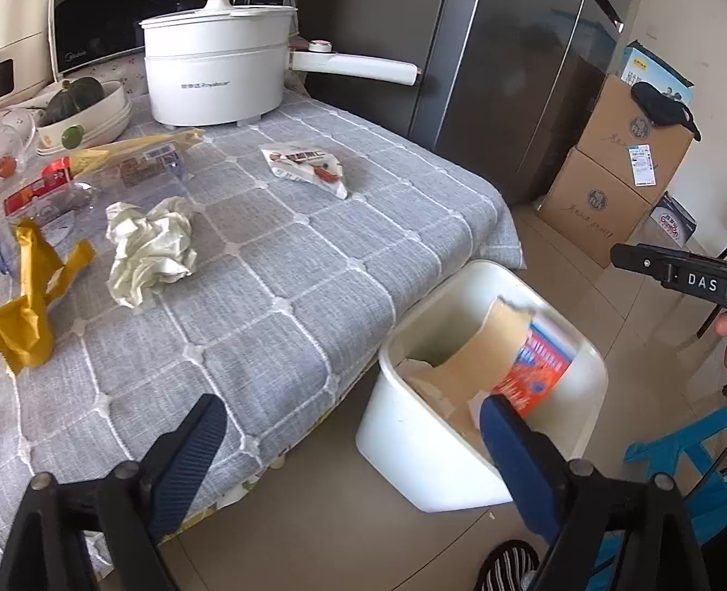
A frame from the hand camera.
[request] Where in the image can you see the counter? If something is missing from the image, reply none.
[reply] (277, 268)
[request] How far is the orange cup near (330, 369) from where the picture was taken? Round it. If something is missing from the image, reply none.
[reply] none
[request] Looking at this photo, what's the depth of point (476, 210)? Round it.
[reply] 14 in.
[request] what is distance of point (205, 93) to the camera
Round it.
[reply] 14 in.
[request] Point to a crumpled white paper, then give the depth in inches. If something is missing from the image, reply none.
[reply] (151, 250), 8 in
